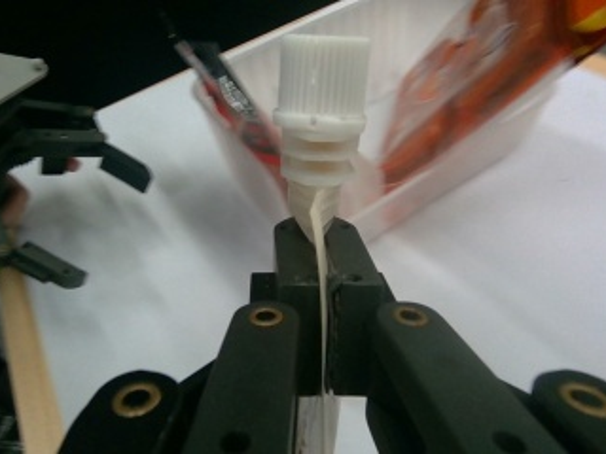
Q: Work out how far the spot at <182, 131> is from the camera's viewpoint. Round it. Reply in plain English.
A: The estimated depth of the spot at <182, 131> from the camera is 0.40 metres.
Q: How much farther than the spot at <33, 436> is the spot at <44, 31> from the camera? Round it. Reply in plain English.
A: Subtracting the depth of the spot at <33, 436> from that of the spot at <44, 31> gives 0.42 metres.
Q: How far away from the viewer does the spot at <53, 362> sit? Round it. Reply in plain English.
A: The spot at <53, 362> is at a depth of 0.26 metres.
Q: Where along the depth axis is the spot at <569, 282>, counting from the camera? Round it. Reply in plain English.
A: The spot at <569, 282> has a depth from the camera of 0.26 metres.
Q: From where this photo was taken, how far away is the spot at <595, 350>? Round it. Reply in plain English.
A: In this image, the depth of the spot at <595, 350> is roughly 0.23 metres.
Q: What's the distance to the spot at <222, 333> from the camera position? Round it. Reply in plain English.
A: The camera sees the spot at <222, 333> at a depth of 0.26 metres.
